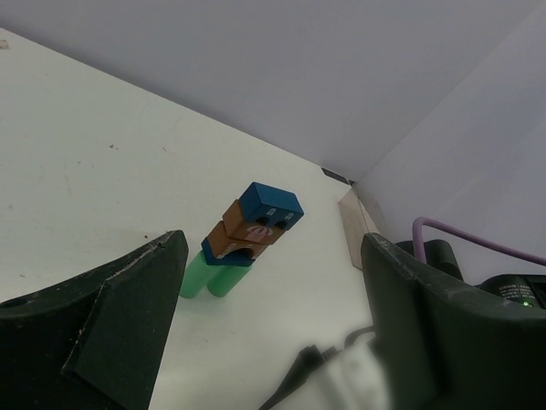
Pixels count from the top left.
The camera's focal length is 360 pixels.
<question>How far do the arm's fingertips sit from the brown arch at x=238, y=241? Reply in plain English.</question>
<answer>My estimate: 230 mm.</answer>
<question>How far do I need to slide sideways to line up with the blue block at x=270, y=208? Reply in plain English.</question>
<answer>Probably 10 mm left.</answer>
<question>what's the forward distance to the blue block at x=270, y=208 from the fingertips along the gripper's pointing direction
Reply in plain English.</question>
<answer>About 132 mm.</answer>
